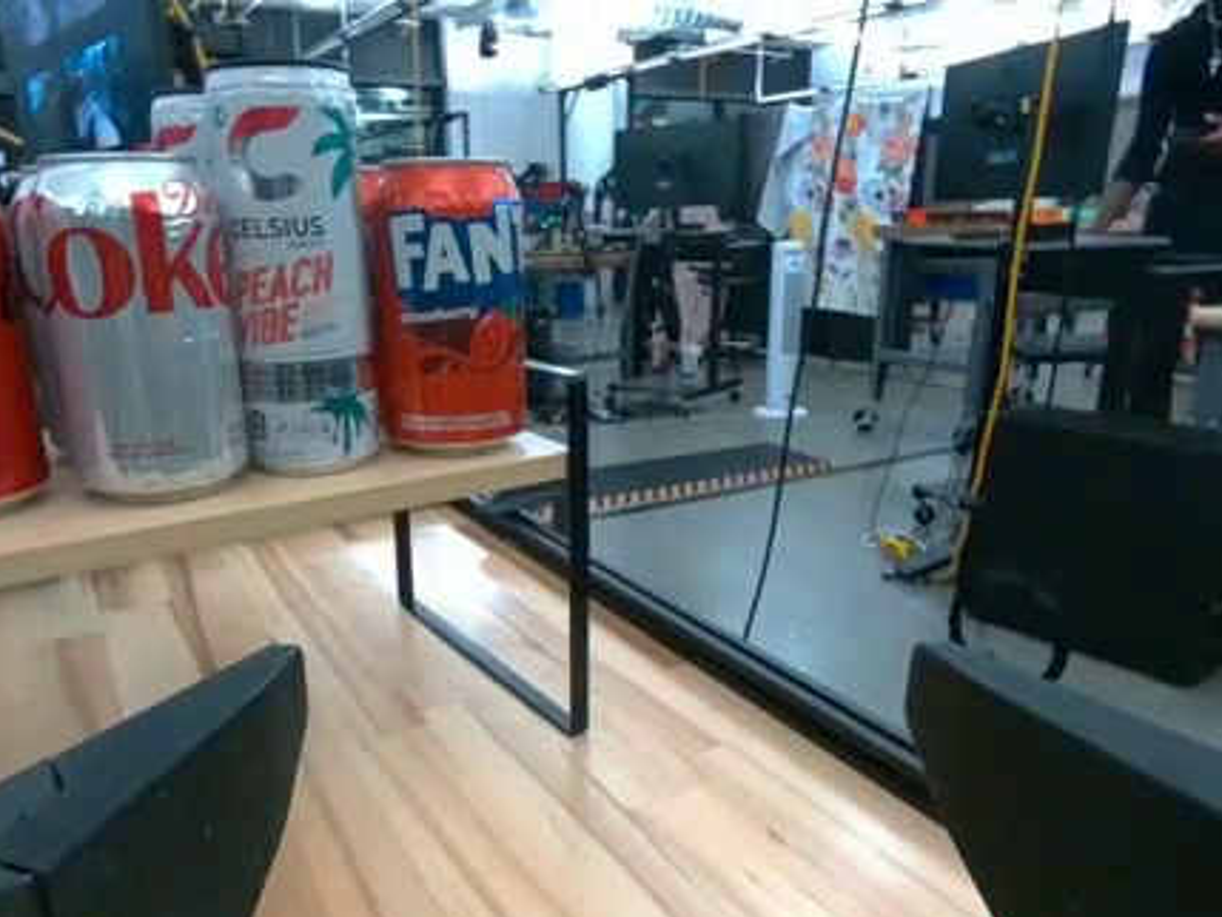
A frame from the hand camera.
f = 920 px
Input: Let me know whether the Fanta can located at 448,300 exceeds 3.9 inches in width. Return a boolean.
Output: false
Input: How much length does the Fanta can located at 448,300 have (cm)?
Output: about 11.8 centimetres
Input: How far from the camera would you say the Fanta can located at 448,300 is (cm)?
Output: about 37.9 centimetres
